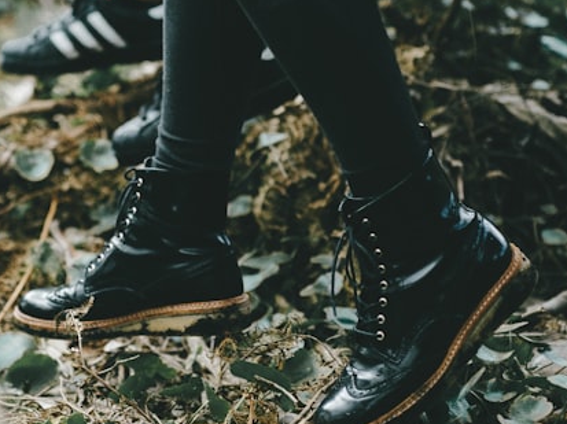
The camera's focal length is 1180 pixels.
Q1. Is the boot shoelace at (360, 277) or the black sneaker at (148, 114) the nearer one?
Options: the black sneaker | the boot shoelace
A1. the boot shoelace

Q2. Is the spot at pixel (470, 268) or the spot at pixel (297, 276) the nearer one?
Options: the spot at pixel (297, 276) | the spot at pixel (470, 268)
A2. the spot at pixel (470, 268)

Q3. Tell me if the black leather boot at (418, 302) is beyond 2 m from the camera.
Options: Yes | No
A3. No

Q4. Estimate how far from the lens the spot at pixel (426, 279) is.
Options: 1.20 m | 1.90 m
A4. 1.20 m

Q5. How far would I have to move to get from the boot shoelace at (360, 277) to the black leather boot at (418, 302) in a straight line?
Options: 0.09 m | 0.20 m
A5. 0.09 m

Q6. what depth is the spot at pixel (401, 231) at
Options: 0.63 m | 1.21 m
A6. 1.21 m

